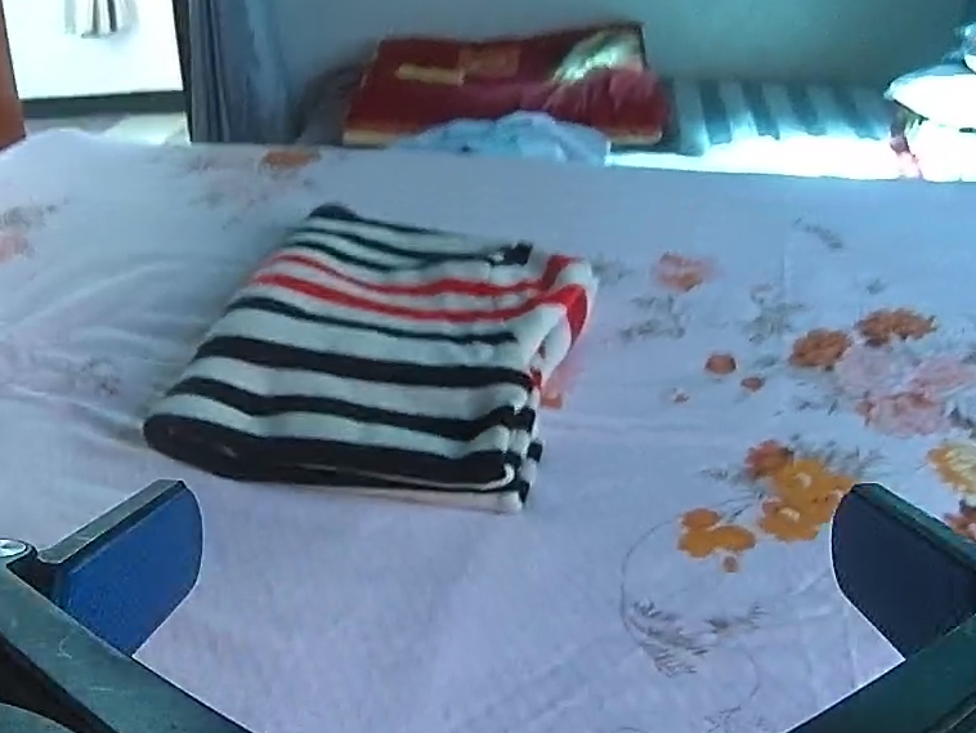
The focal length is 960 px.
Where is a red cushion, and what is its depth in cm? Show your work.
Position in the image: (582, 75)
Edges: (359, 84), (661, 84)
Size in pixels = 661 - 359 = 302 px
True size ≈ 59.2 cm
Depth = focal length * true size / size in pixels = 960 * 59.2 / 302 = 188.2 cm
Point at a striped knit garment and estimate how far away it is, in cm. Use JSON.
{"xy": [389, 360], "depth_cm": 55.2}
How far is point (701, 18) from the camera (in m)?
2.14
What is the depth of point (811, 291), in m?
0.69
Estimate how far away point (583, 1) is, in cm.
215.5
